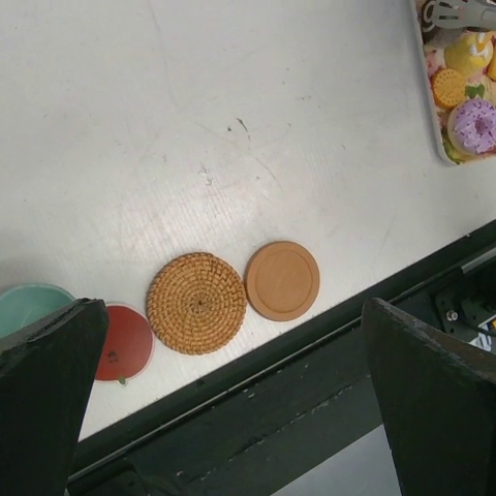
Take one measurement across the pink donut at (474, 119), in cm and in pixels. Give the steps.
True span ≈ 6.7 cm
Opposite edges: (474, 99), (474, 154)
Span in pixels = 154 - 99 = 55 px
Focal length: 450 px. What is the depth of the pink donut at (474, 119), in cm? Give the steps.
Distance = focal length * true span / span in pixels = 450 * 6.7 / 55 = 54.8 cm
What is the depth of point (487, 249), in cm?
61.4
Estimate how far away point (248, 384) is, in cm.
50.9
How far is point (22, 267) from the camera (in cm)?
42.7
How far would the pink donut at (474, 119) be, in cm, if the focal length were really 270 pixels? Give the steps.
Distance = focal length * true span / span in pixels = 270 * 6.7 / 55 = 32.9 cm
